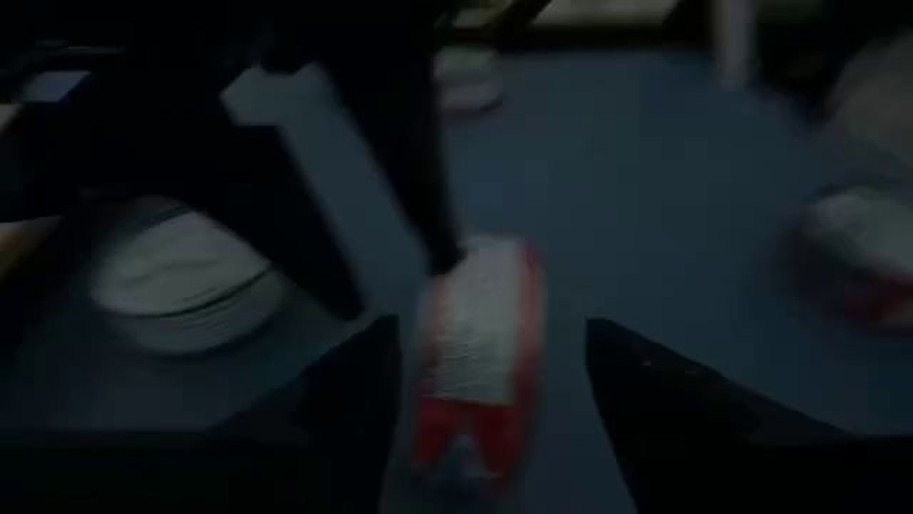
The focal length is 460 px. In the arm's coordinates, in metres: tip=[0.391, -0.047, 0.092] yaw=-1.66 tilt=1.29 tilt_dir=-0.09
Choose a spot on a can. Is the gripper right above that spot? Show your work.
Can: pixel (478, 350)
Going straight down, the gripper lands at: (498, 391)
Gap right in the picture ≈ -0.005 m
Gap up in the picture ≈ 0.010 m
Picture right, in the arm's axes = (cos(yaw), sin(yaw)) = (cos(-1.66), sin(-1.66)) = (-0.089, -0.996)
Picture up, in the arm's axes = (-sin(yaw), cos(yaw)) = (0.996, -0.089)
Move = gap right × picture right + gap up × picture up = -0.005 × (-0.089, -0.996) + 0.010 × (0.996, -0.089) = (0.010, 0.004) m
Target = tip + move = (0.391, -0.047) + (0.010, 0.004) = (0.401, -0.043) m
Length of the move = √(0.010² + 0.004²) = 0.011 m
Lined up (within 0.02 m)? 0.011 < 0.02, so yes
